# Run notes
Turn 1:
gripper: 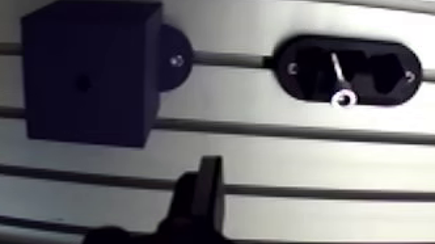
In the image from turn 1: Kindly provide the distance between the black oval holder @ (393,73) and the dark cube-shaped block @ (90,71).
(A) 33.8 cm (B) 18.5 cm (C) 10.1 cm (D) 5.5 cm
B
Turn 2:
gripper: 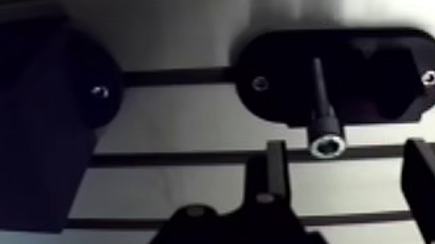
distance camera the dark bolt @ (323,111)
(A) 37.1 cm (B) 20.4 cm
B
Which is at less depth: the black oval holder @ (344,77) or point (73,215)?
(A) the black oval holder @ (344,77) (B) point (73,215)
A
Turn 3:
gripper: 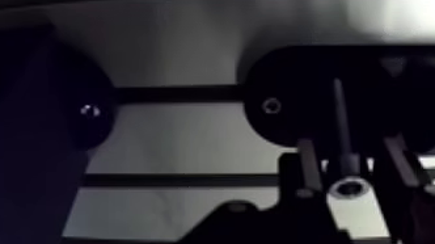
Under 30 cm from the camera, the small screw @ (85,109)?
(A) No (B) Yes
B
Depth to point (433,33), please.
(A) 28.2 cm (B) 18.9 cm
B
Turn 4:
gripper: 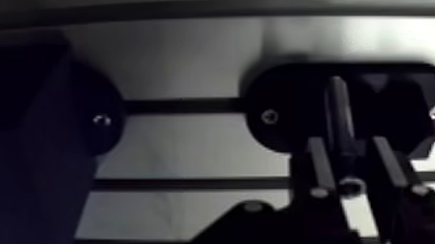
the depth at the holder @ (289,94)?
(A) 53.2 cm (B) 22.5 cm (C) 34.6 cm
B
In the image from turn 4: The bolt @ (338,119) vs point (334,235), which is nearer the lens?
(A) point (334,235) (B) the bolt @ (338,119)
A
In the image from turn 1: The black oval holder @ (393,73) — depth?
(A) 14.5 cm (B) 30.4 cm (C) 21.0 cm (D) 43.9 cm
B
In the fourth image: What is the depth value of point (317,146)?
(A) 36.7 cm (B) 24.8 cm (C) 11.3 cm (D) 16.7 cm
D
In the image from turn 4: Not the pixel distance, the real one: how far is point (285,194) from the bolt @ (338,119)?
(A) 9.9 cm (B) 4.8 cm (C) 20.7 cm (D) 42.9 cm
A
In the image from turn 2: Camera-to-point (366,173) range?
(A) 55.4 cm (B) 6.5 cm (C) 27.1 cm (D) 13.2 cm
C
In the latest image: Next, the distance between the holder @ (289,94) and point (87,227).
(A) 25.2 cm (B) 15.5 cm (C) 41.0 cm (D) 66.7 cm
B
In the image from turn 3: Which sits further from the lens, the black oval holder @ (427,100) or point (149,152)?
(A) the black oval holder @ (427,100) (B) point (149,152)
B
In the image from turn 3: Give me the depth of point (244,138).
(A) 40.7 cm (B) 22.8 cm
B
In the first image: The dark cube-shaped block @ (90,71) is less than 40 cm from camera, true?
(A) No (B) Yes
B
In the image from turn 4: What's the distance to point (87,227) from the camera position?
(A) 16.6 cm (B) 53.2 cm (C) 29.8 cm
C
